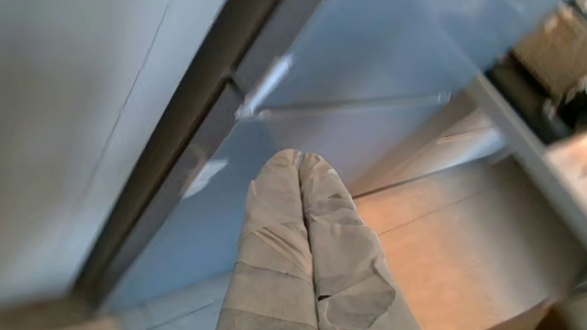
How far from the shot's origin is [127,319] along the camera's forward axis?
1143 mm

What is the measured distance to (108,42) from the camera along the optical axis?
493 mm

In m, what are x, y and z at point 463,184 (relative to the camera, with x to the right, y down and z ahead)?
(0.861, 0.105, 2.430)

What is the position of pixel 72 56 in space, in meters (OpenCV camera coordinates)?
(-0.237, -0.115, 0.479)

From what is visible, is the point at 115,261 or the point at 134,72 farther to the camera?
the point at 115,261

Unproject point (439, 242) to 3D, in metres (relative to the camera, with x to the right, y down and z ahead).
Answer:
(0.633, 0.345, 2.065)

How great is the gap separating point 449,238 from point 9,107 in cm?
196.5

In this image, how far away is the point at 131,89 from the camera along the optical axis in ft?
1.90

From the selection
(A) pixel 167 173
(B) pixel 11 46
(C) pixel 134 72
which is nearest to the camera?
(B) pixel 11 46

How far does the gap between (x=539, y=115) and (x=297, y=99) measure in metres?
0.69

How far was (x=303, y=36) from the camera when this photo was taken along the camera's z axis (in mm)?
537

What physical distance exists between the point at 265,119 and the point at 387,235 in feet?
4.43

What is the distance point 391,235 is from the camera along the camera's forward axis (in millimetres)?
1912

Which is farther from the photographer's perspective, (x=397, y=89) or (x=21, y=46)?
(x=397, y=89)

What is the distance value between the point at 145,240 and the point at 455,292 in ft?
4.91

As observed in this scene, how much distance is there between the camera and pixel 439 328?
1.76 m

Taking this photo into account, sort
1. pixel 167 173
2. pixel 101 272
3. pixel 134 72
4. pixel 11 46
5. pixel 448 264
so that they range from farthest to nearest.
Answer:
1. pixel 448 264
2. pixel 101 272
3. pixel 167 173
4. pixel 134 72
5. pixel 11 46

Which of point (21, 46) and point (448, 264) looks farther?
point (448, 264)

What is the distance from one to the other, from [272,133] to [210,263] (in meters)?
0.59

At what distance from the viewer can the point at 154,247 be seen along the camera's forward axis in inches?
33.59

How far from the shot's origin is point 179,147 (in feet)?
2.33

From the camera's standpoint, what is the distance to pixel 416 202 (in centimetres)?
214.6

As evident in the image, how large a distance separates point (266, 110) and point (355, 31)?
0.501 ft
